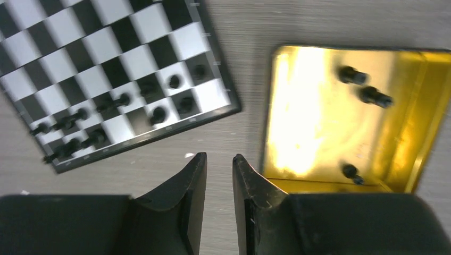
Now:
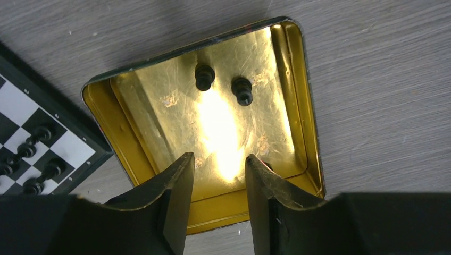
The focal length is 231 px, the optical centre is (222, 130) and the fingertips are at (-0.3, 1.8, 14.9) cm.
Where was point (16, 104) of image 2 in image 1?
[190, 42]
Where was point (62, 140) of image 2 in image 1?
[206, 85]
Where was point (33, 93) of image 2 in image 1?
[211, 38]
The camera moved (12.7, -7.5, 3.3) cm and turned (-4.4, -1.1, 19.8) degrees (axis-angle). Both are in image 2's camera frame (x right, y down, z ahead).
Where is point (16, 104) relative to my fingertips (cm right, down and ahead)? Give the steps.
Same point in image 1: (190, 42)
Lens distortion: small
Without the rotation = (190, 42) rotated by (4.4, 1.1, -19.8) degrees = (162, 38)
Disparity in x = 162 - 16 = 146 px
Pixels from centre = 162 - 222 = -60 px
Depth = (focal length × move right - pixels from centre × move ahead) / disparity = (231 × 12.7 - (-60) × 3.3) / 146 = (2933.7 - (-198)) / 146 = 3131.7 / 146 = 21.4 cm
Right of the camera ≈ -19.4 cm
Down from the camera ≈ -2.4 cm
Offset = (right, down, depth) - fingertips = (-19.4, -2.4, 21.4) - (-0.3, 1.8, 14.9) = (-19.1, -4.2, 6.5) cm
Is that point where the fingertips would close? no
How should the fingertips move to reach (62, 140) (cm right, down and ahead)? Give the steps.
Same point in image 1: (206, 85)
Lens distortion: small
Without the rotation = (206, 85) rotated by (4.4, 1.1, -19.8) degrees = (193, 74)
Disparity in x = 193 - 62 = 131 px
Pixels from centre = 193 - 222 = -29 px
Depth = (focal length × move right - pixels from centre × move ahead) / disparity = (231 × 12.7 - (-29) × 3.3) / 131 = (2933.7 - (-95.7)) / 131 = 3029.4 / 131 = 23.1 cm
Right of the camera ≈ -16.2 cm
Down from the camera ≈ 1.0 cm
Offset = (right, down, depth) - fingertips = (-16.2, 1.0, 23.1) - (-0.3, 1.8, 14.9) = (-15.9, -0.8, 8.2) cm
Is that point where the fingertips would close? no
